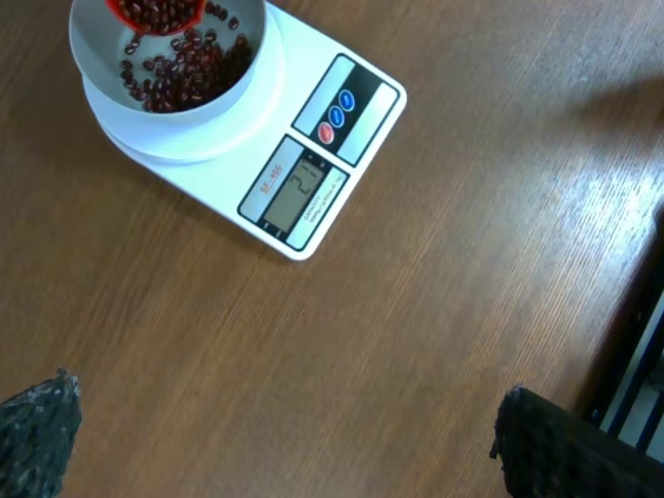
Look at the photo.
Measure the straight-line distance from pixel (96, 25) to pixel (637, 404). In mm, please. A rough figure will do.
Roughly 444 millimetres
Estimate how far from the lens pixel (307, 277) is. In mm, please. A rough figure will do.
Roughly 335 millimetres
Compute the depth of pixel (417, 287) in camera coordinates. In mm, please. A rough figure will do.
Roughly 339 millimetres
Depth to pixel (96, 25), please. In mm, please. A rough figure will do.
Roughly 276 millimetres
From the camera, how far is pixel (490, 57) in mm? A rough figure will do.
Roughly 363 millimetres
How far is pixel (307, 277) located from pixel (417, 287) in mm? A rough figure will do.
Roughly 81 millimetres
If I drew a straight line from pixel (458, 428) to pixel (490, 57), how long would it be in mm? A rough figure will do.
Roughly 283 millimetres
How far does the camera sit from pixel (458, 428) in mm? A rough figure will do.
Roughly 329 millimetres
